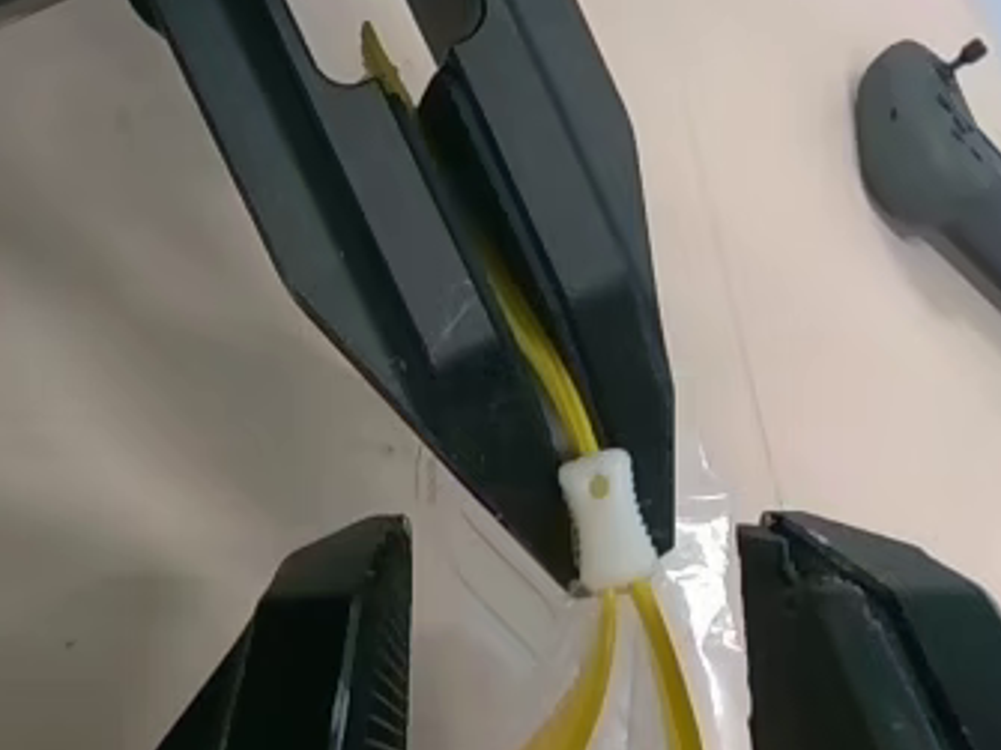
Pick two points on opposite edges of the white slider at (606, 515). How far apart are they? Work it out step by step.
True size ≈ 1.3 cm
Endpoints: (594, 453), (622, 588)
Size in the image = √((622 - 594)² + (588 - 453)²) = 138 px
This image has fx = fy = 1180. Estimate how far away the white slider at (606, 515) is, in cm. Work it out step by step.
Depth = focal length · true size / size in the image = 1180 · 1.3 / 138 = 11.1 cm
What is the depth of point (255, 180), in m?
0.11
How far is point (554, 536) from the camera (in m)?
0.12
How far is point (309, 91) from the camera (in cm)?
10.9
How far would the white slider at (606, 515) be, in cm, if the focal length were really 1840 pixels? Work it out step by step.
Depth = focal length · true size / size in the image = 1840 · 1.3 / 138 = 17.3 cm
